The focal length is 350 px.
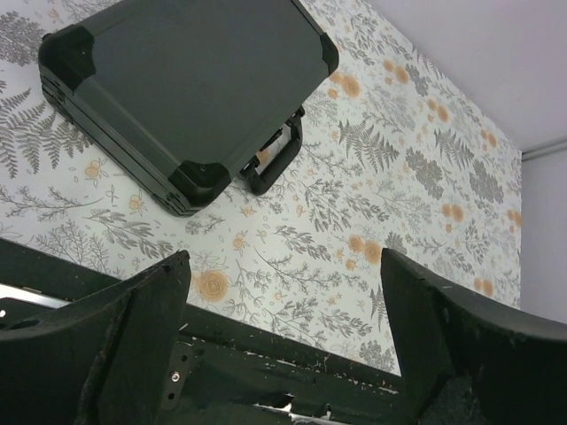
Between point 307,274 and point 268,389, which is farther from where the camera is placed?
point 307,274

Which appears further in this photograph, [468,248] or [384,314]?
[468,248]

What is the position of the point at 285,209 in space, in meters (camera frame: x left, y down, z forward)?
(0.005, -0.006, 0.522)

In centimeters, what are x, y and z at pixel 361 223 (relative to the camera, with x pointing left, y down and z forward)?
(-12.6, 1.7, 60.1)

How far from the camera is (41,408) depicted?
6.4cm

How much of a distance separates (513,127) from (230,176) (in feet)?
3.02

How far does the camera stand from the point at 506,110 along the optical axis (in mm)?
910

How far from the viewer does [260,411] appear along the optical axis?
433mm

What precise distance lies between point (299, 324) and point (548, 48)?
0.78m

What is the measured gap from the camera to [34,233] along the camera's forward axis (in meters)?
0.35

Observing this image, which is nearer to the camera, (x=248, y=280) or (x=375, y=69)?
(x=248, y=280)

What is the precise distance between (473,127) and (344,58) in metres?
0.43

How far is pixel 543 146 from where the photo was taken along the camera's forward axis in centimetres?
98.4

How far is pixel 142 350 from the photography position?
0.331 ft

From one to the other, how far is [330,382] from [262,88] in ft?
1.36

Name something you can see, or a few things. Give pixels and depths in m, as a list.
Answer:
- case (186, 80): 0.367 m
- handle (275, 159): 0.506 m

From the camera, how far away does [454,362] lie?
3.28 inches

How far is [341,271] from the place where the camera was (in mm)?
556
